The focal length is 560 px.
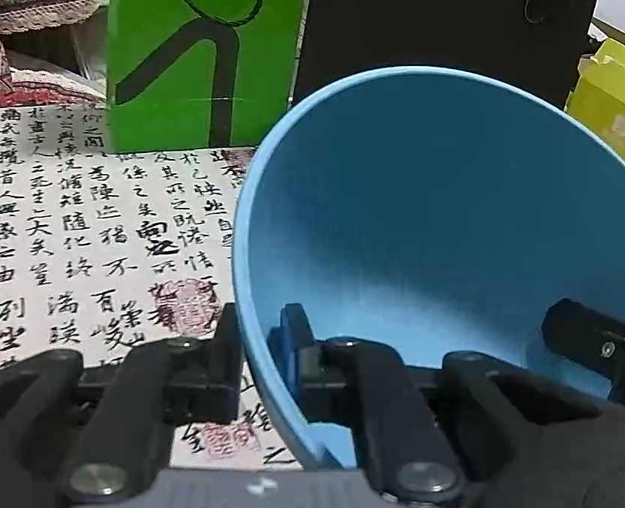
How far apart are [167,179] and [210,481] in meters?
0.462

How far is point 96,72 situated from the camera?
1089mm

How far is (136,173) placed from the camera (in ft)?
1.629

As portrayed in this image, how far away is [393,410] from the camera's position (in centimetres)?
8.4

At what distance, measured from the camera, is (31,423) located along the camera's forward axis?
0.072m

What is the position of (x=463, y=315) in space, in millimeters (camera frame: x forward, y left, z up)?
(217, -60, -25)

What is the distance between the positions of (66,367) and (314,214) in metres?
0.108

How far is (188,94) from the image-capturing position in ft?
1.673

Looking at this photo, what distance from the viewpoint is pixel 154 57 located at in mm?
471

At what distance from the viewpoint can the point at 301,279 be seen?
187mm

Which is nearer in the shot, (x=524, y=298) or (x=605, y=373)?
(x=605, y=373)

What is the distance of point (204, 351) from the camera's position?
0.108 meters

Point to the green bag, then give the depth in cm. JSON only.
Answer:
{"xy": [205, 8], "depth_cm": 45.8}

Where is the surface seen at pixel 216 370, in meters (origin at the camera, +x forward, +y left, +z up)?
(0.103, 0.018, -0.022)

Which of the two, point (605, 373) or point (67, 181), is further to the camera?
point (67, 181)

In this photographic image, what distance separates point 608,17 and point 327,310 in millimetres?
2976

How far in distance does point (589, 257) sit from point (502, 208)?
0.039 m

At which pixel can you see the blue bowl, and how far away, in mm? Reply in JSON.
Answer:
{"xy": [465, 219], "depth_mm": 209}

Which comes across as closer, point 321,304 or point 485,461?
point 485,461
